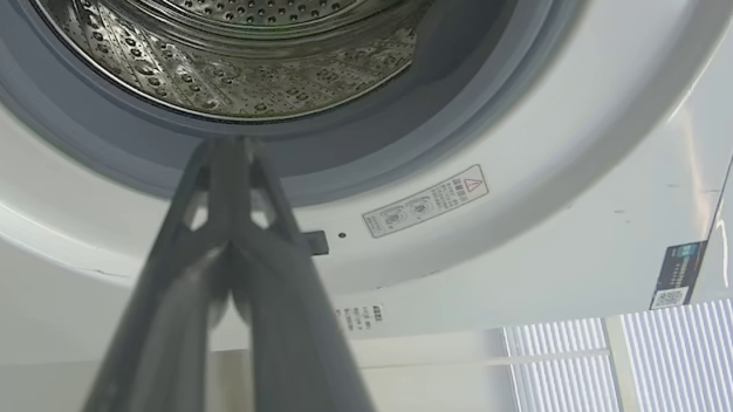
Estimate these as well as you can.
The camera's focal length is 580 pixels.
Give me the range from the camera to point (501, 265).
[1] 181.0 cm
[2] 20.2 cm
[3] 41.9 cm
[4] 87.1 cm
3
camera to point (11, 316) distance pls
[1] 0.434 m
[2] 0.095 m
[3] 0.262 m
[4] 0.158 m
1
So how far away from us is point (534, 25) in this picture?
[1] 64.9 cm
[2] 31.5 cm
2
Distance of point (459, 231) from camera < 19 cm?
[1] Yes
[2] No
2
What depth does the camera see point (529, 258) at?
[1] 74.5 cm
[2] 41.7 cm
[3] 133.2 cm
2
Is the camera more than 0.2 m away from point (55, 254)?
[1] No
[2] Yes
2
